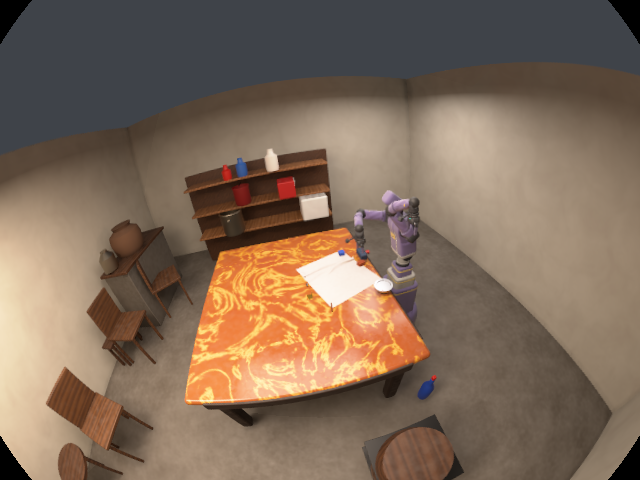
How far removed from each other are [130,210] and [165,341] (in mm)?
2131

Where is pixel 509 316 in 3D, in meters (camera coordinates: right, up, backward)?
(2.085, -0.842, -1.769)

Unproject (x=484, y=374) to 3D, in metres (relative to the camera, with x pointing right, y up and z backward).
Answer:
(1.426, -1.166, -1.345)

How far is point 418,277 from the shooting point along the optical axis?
8.582 ft

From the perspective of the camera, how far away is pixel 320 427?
1270 mm

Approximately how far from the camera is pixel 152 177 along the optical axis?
9.891ft

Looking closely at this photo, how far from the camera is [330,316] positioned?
1353 millimetres

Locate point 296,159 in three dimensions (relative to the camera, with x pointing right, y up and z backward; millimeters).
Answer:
(-330, 1129, -3023)

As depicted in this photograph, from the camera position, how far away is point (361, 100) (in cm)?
317.8

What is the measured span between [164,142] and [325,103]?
2682 millimetres

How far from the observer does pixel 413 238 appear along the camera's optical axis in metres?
1.425

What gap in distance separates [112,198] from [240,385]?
314.4 centimetres

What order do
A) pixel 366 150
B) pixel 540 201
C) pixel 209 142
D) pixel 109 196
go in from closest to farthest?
pixel 540 201 < pixel 109 196 < pixel 209 142 < pixel 366 150

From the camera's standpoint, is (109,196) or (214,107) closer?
(109,196)

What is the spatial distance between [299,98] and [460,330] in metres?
3.716

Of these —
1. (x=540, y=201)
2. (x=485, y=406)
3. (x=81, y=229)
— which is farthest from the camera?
(x=81, y=229)

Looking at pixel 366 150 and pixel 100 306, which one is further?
pixel 366 150

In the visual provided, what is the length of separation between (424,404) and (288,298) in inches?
53.75

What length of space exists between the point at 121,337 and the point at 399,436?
8.188 ft

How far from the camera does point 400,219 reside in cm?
119.2

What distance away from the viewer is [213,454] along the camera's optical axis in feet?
3.351

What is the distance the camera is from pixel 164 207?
3.307 metres
